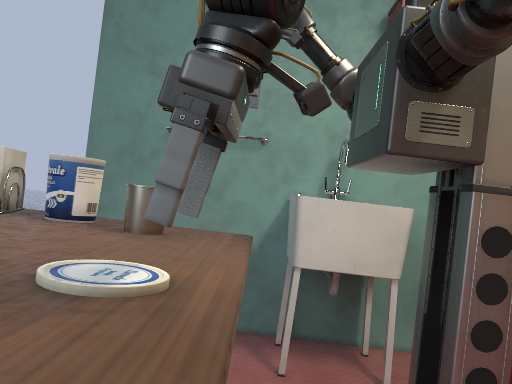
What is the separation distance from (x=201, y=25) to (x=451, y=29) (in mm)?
373

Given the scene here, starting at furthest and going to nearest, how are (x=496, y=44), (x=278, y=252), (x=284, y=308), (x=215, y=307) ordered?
(x=278, y=252)
(x=284, y=308)
(x=496, y=44)
(x=215, y=307)

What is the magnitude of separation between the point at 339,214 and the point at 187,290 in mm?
1646

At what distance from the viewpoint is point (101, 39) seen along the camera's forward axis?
259.4 centimetres

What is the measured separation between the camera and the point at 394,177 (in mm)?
2560

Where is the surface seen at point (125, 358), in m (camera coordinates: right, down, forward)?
(-0.066, 0.085, 0.214)

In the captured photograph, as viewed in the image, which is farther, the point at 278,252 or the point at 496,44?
the point at 278,252

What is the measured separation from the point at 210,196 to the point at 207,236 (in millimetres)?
1751

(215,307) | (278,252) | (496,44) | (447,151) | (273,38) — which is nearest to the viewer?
(215,307)

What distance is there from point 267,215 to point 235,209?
19.9 centimetres

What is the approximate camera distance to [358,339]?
2550 millimetres

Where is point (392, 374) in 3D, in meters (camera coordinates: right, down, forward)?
(0.705, 0.943, 2.167)

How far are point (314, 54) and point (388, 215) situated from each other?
3.365 feet

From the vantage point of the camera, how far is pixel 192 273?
44.9cm

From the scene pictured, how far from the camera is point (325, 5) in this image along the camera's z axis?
257.9 cm

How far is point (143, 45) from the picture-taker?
2.590m

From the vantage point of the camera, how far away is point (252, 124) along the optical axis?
2575 mm

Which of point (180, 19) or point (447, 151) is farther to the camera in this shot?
point (180, 19)

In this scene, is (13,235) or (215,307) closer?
(215,307)

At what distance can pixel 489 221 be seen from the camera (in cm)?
80.8

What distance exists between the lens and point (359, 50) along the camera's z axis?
8.441ft

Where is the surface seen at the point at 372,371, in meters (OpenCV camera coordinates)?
(0.604, 0.931, 2.175)

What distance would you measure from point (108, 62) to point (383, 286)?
2.177 meters
